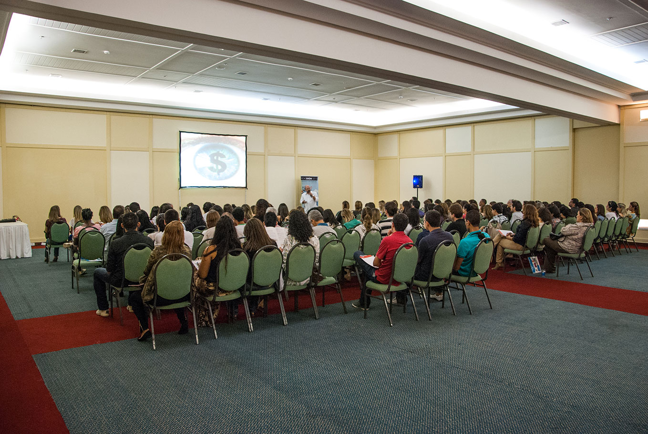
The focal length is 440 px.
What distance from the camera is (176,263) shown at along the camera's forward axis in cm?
421

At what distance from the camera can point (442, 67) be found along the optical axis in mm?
7652

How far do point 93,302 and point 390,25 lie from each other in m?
5.61

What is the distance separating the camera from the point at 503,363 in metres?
3.91

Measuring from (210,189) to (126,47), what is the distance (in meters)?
6.69

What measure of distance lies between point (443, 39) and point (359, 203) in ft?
14.1

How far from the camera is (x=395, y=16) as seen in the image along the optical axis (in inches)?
243

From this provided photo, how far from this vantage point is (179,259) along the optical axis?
423cm

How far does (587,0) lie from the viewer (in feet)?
20.9

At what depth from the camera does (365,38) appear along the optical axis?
21.7 feet

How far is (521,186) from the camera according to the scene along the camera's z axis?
14.6 metres

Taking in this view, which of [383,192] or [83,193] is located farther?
[383,192]

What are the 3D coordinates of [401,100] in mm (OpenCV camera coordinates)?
(2505, -3758, 14164)

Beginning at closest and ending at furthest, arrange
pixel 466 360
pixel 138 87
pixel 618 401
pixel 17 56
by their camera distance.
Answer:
pixel 618 401 → pixel 466 360 → pixel 17 56 → pixel 138 87

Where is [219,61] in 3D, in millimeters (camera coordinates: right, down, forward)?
(-2234, -3330, 9398)

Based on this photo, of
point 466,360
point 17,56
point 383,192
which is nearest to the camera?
point 466,360

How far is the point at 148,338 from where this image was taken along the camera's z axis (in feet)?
15.0

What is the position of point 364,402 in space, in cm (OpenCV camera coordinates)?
(30, 135, 320)

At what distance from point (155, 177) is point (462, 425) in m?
12.9

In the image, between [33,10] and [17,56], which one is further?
[17,56]

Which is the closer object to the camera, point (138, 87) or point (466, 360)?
point (466, 360)

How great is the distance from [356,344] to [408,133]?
14468mm

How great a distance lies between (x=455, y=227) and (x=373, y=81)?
5885 millimetres
